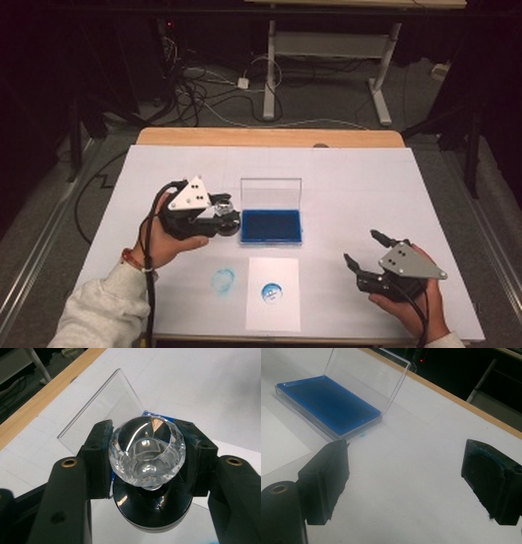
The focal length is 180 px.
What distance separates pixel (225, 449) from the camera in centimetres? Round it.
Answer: about 25 cm
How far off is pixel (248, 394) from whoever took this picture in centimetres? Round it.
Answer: about 30 cm
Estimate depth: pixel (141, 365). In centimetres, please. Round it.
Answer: about 42 cm
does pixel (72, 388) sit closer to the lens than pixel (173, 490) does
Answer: nope
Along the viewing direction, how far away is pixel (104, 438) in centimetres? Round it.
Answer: about 9 cm
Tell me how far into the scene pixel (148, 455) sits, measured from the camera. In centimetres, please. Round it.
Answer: about 10 cm
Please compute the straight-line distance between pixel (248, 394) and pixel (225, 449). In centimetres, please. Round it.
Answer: about 13 cm
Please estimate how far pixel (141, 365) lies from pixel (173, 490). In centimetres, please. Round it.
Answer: about 38 cm
